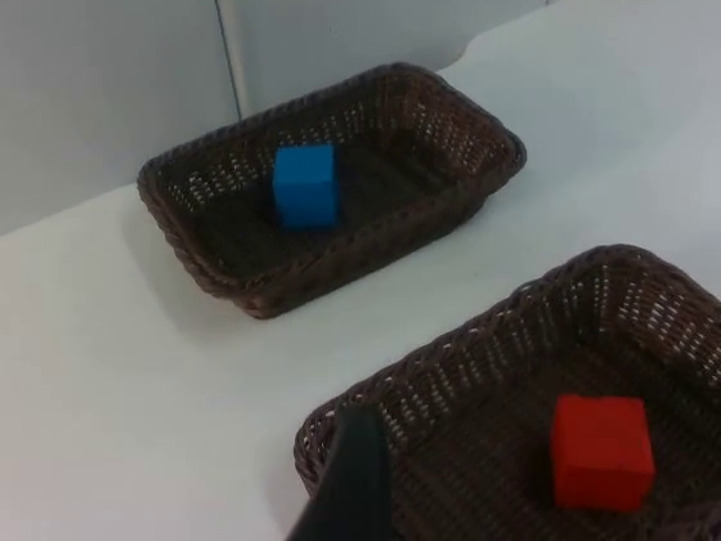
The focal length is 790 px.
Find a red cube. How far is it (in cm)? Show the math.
Pixel: (601, 450)
Endpoints: (600, 508), (606, 396)
Size in pixels = sqrt((606 - 600)**2 + (508 - 396)**2) = 112 px
True size ~ 6.7 cm
Depth = focal length * true size / size in pixels = 790 * 6.7 / 112 = 47.3 cm
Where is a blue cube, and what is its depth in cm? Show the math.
Pixel: (304, 180)
Endpoints: (305, 146), (305, 227)
Size in pixels = 227 - 146 = 81 px
True size ~ 6.8 cm
Depth = focal length * true size / size in pixels = 790 * 6.8 / 81 = 66.3 cm
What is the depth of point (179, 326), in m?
0.636
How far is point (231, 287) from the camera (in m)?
0.561
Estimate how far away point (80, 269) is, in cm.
69.2
